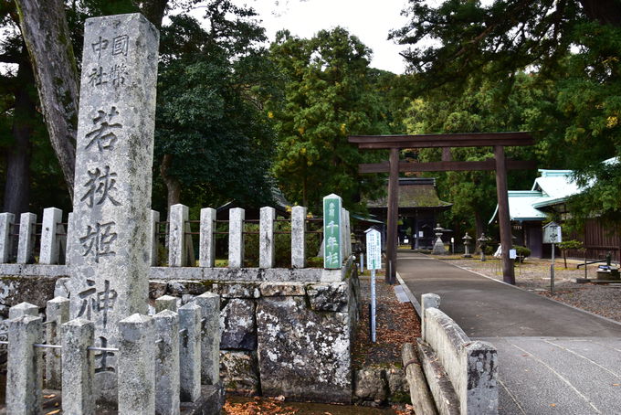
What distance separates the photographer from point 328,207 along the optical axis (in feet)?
18.6

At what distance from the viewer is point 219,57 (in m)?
13.1

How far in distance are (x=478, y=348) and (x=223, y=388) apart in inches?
87.6

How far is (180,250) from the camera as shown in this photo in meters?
5.91

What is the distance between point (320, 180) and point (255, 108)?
6.84 meters

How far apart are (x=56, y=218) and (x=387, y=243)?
31.5 ft

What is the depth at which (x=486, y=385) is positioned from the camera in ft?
9.43

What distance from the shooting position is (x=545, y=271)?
1708cm

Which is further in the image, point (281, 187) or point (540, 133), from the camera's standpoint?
point (281, 187)

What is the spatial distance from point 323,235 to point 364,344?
221cm

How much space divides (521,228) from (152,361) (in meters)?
29.3

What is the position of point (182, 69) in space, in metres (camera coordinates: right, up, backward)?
(-4.22, 4.52, -13.09)

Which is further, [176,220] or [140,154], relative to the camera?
[176,220]

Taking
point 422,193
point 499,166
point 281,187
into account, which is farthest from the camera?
point 422,193

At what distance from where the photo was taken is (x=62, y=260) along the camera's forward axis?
6418 millimetres

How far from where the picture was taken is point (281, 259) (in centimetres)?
652

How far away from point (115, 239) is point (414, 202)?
3056 cm

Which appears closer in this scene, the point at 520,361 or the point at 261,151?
the point at 520,361

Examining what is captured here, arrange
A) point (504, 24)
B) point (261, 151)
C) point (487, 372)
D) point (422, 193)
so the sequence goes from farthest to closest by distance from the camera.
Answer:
point (422, 193)
point (261, 151)
point (504, 24)
point (487, 372)

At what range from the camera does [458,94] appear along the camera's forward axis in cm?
1269

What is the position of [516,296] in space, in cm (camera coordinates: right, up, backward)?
(512, -221, -988)

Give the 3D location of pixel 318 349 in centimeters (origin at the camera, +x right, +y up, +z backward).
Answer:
(11, -194, -543)

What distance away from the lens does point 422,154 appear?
29312 millimetres
